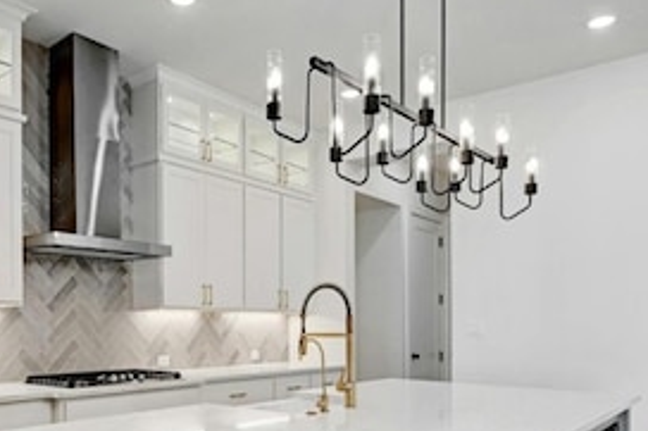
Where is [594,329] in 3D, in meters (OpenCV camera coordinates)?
(1.70, 0.77, 4.36)

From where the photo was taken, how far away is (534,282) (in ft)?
15.2

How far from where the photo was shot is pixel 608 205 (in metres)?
4.46

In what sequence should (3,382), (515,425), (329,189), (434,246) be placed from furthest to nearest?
(434,246)
(329,189)
(3,382)
(515,425)

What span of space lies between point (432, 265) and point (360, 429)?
5.27 m

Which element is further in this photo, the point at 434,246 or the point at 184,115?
the point at 434,246

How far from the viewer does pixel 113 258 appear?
3968mm

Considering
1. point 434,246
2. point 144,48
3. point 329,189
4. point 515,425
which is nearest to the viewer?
point 515,425

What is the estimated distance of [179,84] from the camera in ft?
14.5

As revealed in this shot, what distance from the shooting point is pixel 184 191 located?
4.35 metres

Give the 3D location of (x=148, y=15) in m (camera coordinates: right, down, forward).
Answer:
(-0.98, -1.07, 3.63)

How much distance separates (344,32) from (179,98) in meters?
1.22

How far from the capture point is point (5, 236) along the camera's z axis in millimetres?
3157

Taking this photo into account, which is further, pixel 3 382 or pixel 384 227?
pixel 384 227

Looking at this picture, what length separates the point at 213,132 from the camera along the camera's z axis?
15.5ft

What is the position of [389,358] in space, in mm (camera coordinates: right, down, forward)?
(619, 1430, 6314)

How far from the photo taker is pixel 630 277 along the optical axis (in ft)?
14.1

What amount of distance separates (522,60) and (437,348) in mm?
3536

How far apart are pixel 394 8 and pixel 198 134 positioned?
1.61m

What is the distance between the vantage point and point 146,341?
14.0 feet

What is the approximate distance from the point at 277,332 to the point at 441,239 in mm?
2681

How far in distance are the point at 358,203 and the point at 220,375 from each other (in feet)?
8.97

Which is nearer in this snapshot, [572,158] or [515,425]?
[515,425]
